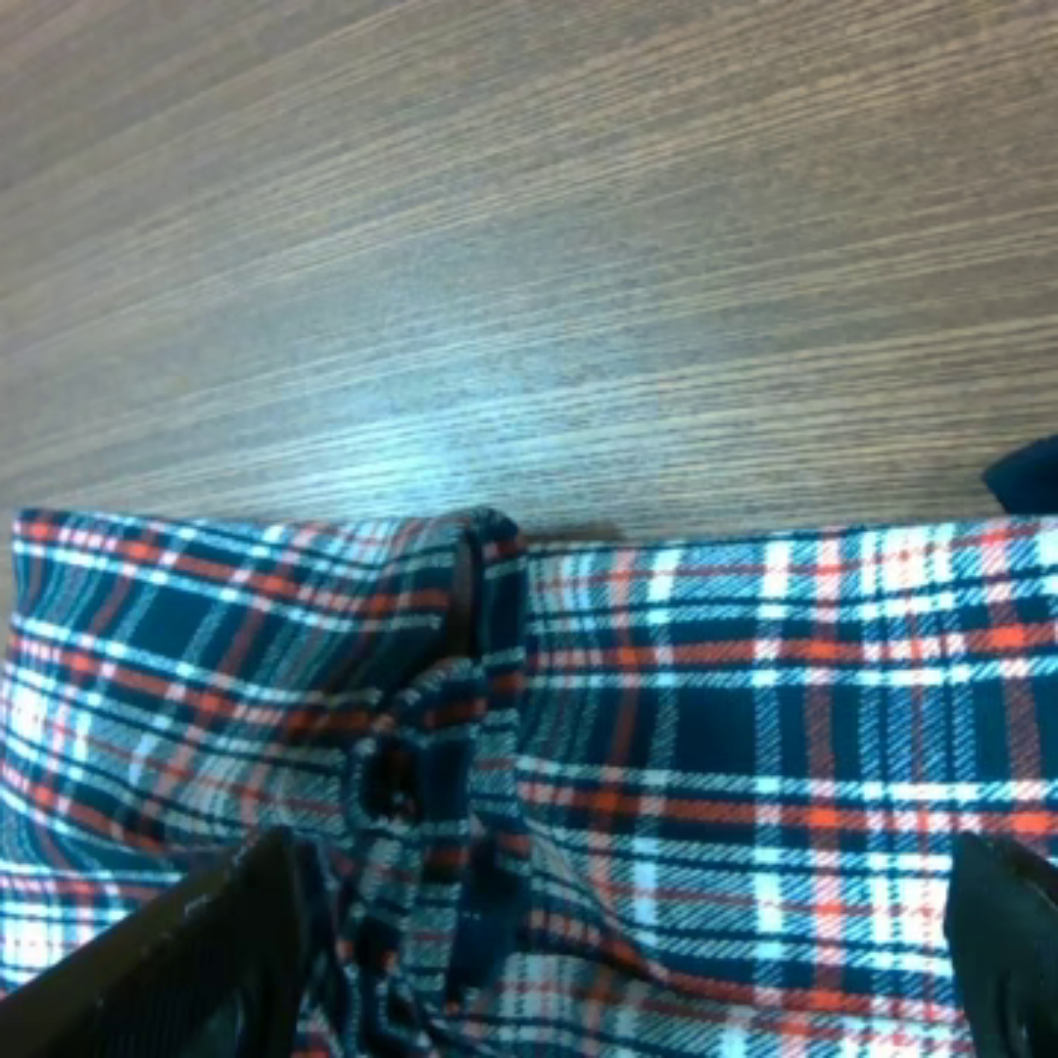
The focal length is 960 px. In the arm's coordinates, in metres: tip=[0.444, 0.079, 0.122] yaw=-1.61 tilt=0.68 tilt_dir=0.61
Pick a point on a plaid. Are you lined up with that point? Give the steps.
Plaid: pixel (836, 706)
Going straight down, the gripper lands at: (894, 742)
Error right in the image ≈ -0.012 m
Error up in the image ≈ 0.007 m
Image right, in the arm's axes = (cos(yaw), sin(yaw)) = (cos(-1.61), sin(-1.61)) = (-0.039, -0.999)
Image up, in the arm's axes = (-sin(yaw), cos(yaw)) = (0.999, -0.039)
Move = error right × image right + error up × image up = -0.012 × (-0.039, -0.999) + 0.007 × (0.999, -0.039) = (0.007, 0.012) m
New position = tip + move = (0.444, 0.079) + (0.007, 0.012) = (0.451, 0.091) m
Distance to move = √(0.007² + 0.012²) = 0.014 m
Lined up (within 0.02 m)? 0.014 < 0.02, so yes
